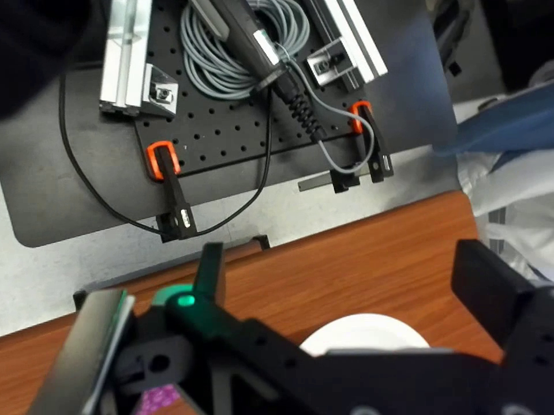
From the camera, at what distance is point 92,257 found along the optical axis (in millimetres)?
995

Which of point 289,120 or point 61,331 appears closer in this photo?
point 61,331

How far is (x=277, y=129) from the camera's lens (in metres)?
0.506

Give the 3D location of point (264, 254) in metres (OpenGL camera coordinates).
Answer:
(-0.014, -0.052, -0.464)

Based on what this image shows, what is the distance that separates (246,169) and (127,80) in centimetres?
16.3

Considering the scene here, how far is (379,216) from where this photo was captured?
0.519 meters

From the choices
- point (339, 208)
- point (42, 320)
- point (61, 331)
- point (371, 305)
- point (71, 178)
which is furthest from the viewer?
point (339, 208)

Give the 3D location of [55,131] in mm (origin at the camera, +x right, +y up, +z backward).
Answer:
(-228, 78, -429)

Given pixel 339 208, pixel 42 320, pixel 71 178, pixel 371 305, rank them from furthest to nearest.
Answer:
1. pixel 339 208
2. pixel 42 320
3. pixel 371 305
4. pixel 71 178

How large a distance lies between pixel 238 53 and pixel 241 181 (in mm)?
142

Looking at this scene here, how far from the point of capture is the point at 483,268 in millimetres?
141

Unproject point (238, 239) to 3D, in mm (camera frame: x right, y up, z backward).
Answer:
(-108, -90, -1180)

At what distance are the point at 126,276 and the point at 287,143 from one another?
0.681 metres

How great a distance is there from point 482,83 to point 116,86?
63.56 inches

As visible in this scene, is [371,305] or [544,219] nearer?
[371,305]

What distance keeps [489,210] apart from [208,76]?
822mm

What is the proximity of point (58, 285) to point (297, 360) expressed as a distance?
102.4 cm

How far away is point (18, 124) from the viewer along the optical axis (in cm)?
41.7

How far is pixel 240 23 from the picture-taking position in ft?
1.445

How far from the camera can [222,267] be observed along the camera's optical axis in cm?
13.9

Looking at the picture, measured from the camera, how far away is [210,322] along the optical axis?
10.2 cm

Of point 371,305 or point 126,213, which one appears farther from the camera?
point 371,305

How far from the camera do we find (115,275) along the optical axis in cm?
101.3
